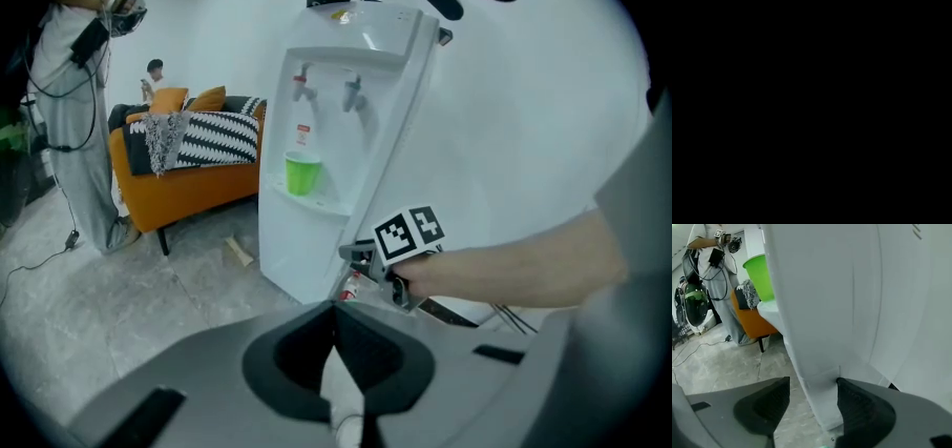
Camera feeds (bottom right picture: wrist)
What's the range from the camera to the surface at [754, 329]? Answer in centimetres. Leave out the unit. 67.1
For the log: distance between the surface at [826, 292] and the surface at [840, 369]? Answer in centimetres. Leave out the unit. 8.3
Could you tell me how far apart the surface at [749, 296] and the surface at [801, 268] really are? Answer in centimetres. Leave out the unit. 65.3
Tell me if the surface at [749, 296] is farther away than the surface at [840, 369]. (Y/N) Y.
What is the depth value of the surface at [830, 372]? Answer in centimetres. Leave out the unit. 8.9
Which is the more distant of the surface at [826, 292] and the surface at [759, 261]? surface at [759, 261]
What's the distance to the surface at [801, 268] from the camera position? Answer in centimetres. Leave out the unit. 4.0
